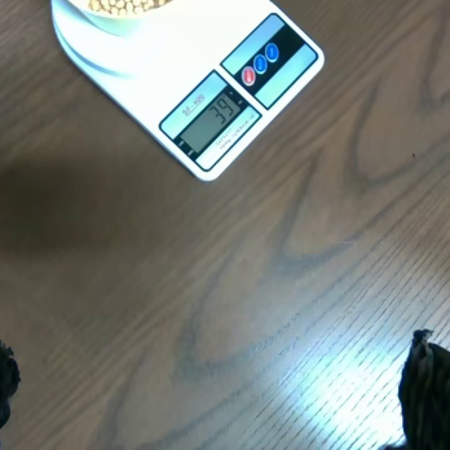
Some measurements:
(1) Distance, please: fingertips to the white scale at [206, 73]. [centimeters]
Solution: 29.1 cm.
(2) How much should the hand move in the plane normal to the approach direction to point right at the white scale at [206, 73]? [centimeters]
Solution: Left by 0.5 cm, up by 2.7 cm.
